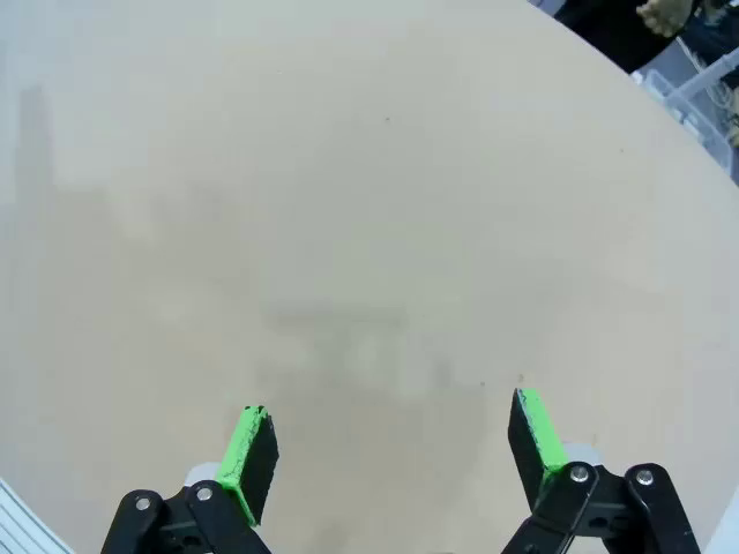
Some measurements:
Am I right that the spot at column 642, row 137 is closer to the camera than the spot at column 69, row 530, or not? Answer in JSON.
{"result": false}
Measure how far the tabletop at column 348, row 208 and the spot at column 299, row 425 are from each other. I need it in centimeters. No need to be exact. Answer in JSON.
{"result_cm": 14}
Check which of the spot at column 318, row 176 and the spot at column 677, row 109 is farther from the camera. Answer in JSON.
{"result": "spot at column 677, row 109"}
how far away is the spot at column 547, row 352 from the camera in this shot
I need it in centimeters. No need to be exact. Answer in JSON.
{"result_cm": 27}
